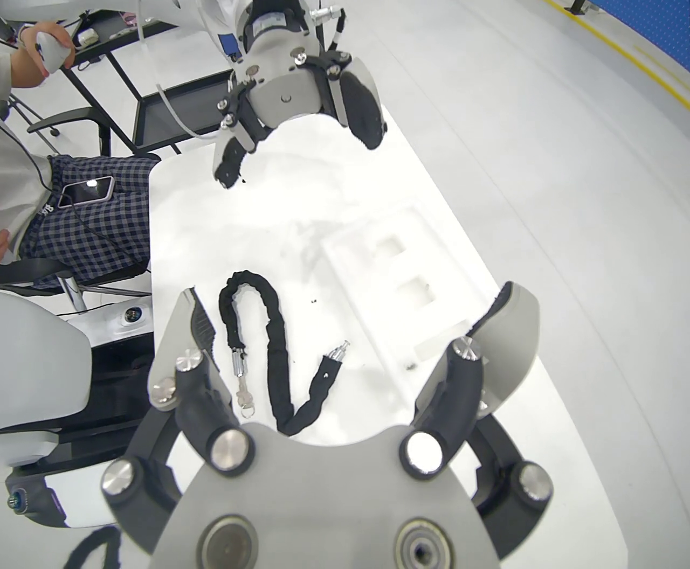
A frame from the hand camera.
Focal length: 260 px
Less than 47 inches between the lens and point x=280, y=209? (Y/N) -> Y
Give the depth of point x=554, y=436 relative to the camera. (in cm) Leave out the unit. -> 34.6
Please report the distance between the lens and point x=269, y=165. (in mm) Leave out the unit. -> 577
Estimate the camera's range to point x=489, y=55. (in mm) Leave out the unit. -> 1627
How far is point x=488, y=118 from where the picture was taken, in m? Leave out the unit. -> 1.397
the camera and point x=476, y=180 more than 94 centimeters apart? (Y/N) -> Y
